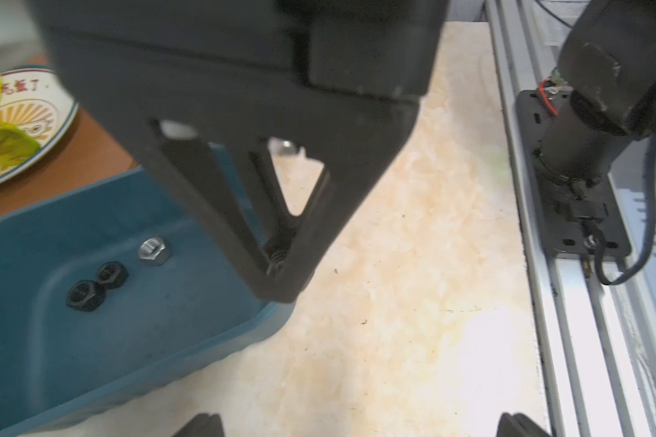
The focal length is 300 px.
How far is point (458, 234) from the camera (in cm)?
27.9
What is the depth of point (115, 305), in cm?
25.7
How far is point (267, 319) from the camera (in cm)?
19.4
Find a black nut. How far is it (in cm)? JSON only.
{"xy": [86, 295], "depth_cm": 25.9}
